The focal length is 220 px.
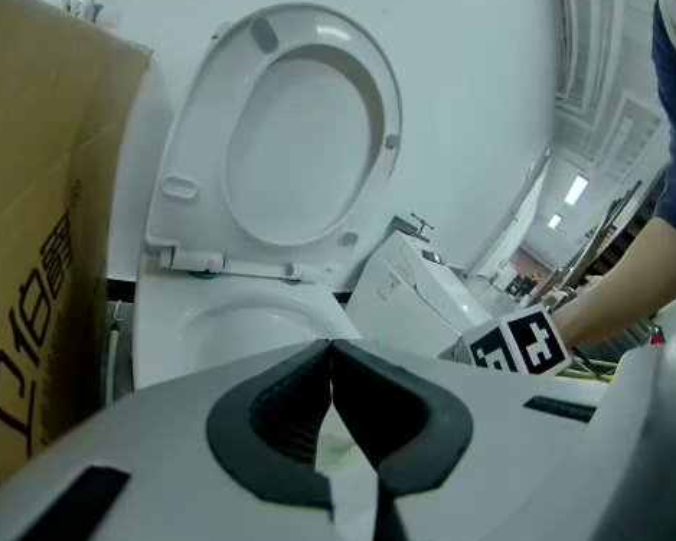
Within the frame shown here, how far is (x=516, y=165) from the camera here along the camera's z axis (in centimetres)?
156.3

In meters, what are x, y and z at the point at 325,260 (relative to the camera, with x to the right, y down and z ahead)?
(-0.025, -0.020, 0.427)

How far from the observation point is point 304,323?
439mm

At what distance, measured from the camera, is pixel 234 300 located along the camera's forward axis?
0.322m

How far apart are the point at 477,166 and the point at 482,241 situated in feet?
5.014

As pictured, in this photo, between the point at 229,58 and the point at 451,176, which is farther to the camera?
the point at 451,176

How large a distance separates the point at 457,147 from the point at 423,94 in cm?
41.1

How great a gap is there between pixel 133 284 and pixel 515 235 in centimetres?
491.2

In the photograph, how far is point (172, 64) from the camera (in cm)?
22.2

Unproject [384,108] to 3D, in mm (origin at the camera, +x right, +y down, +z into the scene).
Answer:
(78, -258, 289)

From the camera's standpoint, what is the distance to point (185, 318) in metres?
0.239

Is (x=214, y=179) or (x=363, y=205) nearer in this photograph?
(x=214, y=179)

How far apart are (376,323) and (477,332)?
30.04 inches

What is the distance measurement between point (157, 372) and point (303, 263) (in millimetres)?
285

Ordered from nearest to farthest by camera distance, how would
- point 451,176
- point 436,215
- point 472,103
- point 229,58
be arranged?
point 229,58, point 472,103, point 451,176, point 436,215

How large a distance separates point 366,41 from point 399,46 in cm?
37.1

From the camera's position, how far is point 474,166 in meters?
1.063

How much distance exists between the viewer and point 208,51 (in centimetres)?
12.9

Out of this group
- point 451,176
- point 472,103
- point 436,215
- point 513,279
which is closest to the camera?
point 472,103

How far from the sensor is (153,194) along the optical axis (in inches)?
7.17

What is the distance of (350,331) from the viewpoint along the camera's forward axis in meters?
0.417

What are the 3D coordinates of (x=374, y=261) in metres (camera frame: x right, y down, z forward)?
(0.163, -0.037, 0.975)

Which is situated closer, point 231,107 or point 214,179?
point 231,107
